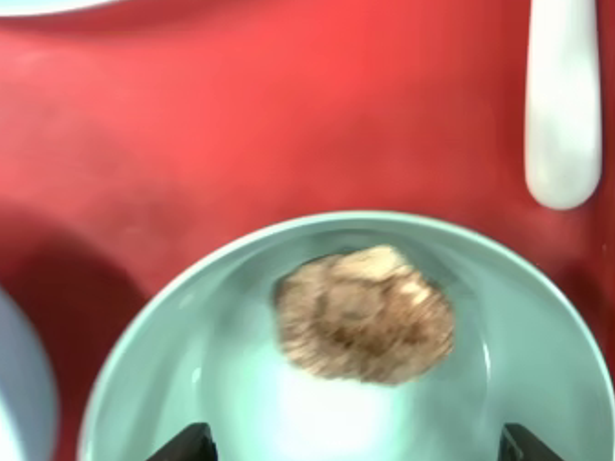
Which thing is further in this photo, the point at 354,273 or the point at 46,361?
the point at 46,361

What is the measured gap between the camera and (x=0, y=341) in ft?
0.48

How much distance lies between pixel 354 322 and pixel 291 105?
6.0 centimetres

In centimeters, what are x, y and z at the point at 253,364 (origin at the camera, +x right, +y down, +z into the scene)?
(-1.5, 3.8, 16.7)

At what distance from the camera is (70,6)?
0.451ft

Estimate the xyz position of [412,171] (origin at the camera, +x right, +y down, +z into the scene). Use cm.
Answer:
(2.9, -1.6, 16.3)

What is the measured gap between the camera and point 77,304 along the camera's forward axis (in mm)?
169

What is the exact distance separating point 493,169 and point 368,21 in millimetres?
52

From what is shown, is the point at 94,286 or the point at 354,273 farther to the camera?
the point at 94,286

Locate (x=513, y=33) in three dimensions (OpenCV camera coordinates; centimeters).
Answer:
(5.6, -5.3, 15.6)

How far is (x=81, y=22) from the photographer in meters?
0.16

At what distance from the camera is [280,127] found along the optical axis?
16.1 cm

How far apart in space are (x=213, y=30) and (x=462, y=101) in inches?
2.69

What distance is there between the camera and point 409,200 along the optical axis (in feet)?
0.54

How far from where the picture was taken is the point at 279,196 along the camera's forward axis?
16.4cm

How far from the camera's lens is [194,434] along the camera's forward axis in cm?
8.9

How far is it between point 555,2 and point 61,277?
5.91 inches

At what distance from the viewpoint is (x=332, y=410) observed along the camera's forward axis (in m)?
0.17

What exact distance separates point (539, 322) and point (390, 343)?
0.04 m

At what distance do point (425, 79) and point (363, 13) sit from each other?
0.02 meters
